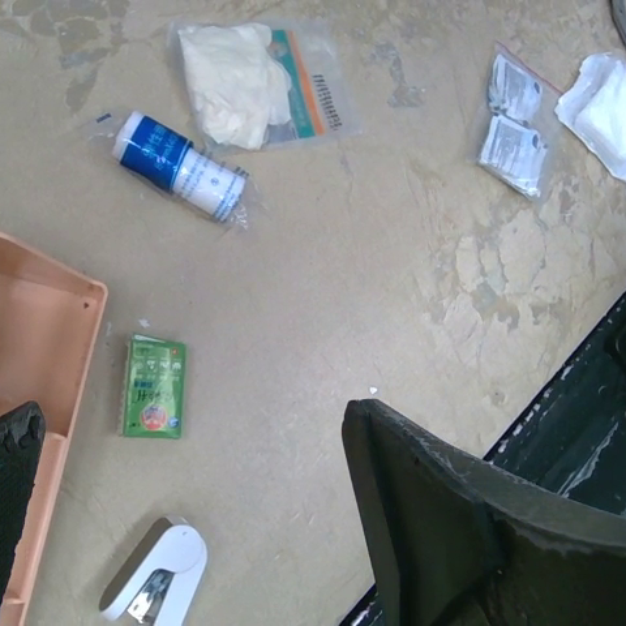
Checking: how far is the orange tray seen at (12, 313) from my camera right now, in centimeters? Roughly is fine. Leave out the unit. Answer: 32
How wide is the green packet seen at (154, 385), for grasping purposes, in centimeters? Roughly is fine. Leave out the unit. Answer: 3
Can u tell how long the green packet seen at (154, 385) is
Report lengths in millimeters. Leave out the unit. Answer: 56
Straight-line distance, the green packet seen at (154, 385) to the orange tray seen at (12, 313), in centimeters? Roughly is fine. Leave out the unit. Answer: 9
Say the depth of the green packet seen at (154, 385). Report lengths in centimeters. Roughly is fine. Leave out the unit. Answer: 33
